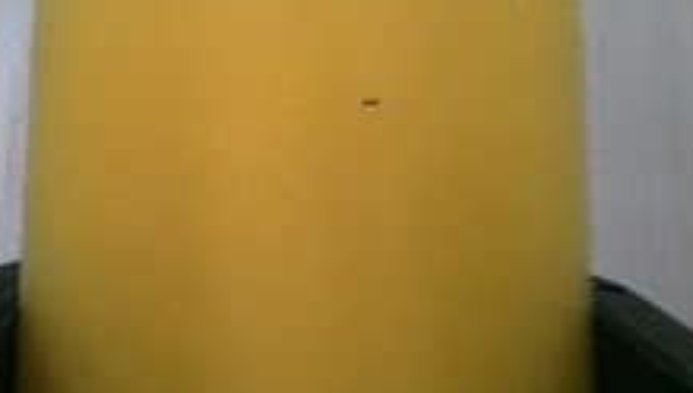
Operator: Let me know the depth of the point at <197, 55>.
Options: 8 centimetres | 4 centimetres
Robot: 8 centimetres
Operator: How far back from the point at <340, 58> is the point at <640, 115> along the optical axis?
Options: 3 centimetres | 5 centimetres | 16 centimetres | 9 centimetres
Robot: 5 centimetres
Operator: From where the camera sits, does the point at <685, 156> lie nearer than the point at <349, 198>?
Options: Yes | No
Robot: No
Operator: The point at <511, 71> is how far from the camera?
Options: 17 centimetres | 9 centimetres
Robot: 9 centimetres
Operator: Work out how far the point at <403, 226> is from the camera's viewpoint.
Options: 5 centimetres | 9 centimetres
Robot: 9 centimetres
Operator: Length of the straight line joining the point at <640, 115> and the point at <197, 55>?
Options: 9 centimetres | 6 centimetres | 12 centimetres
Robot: 9 centimetres
